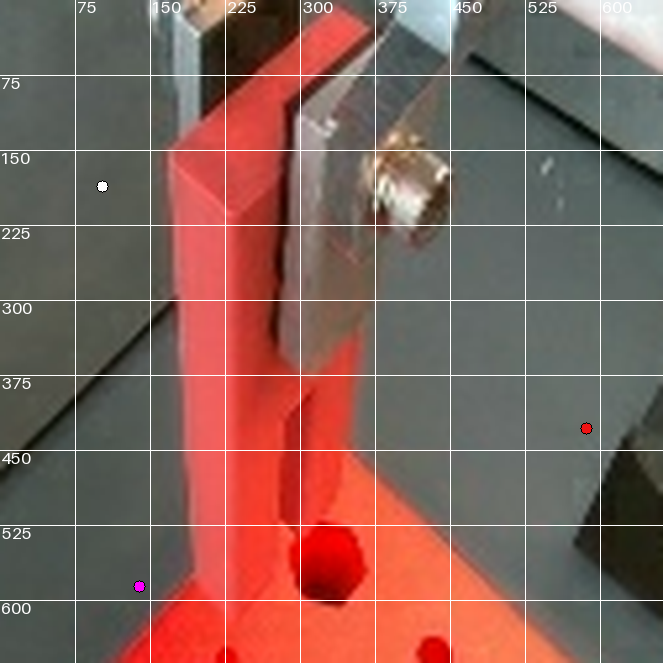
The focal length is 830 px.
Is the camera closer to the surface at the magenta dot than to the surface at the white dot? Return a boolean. True
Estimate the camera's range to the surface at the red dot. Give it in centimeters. 49.4
